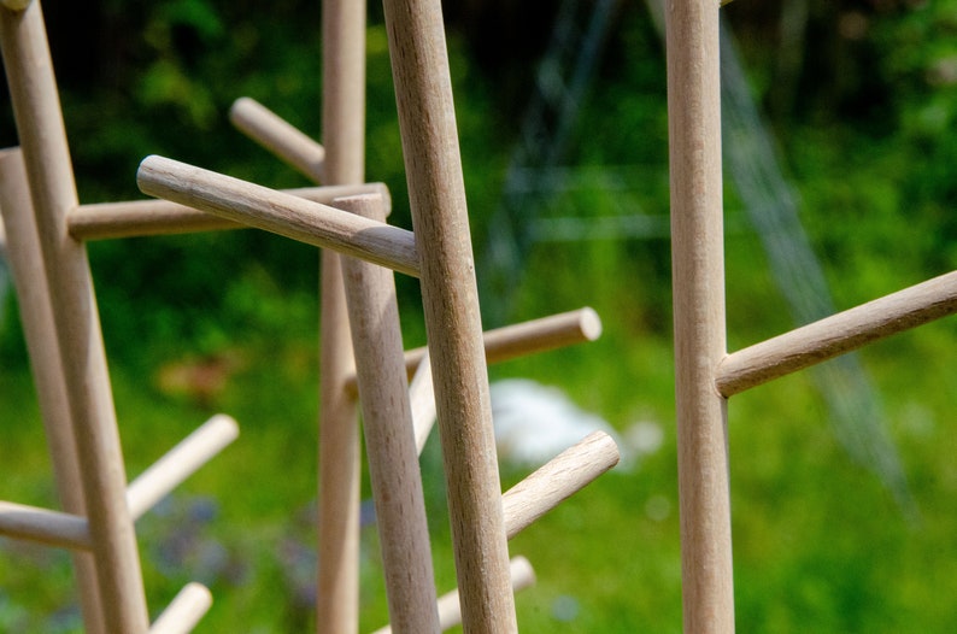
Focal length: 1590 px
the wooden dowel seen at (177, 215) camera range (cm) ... 54
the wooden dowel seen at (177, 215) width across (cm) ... 1
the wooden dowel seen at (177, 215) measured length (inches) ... 4
